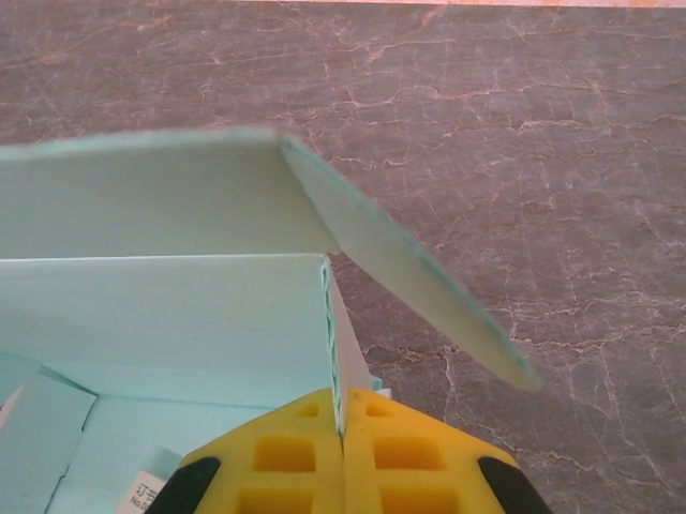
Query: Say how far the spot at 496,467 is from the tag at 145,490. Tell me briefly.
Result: The estimated distance from the tag at 145,490 to the spot at 496,467 is 17 cm.
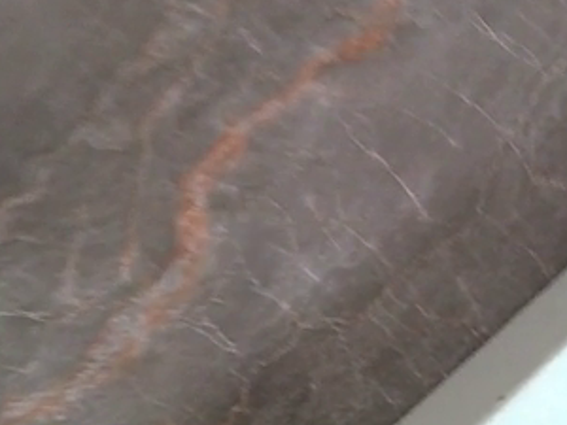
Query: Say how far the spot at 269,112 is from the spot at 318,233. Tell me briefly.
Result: The estimated distance from the spot at 318,233 to the spot at 269,112 is 3 cm.
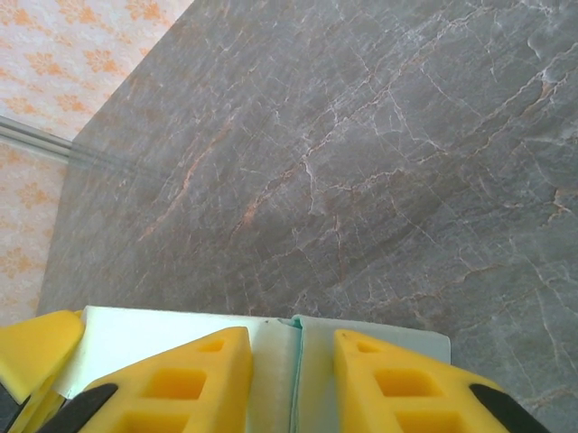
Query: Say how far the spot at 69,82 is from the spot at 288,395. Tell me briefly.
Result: The estimated distance from the spot at 288,395 to the spot at 69,82 is 72 cm.
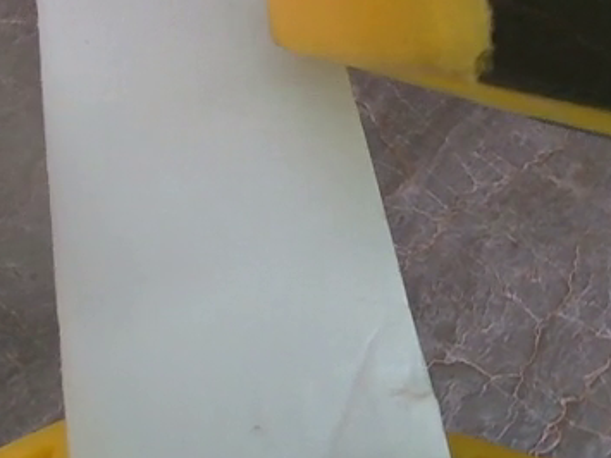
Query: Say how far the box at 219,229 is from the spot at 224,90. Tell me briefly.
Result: The estimated distance from the spot at 224,90 to the box at 219,229 is 2 cm.
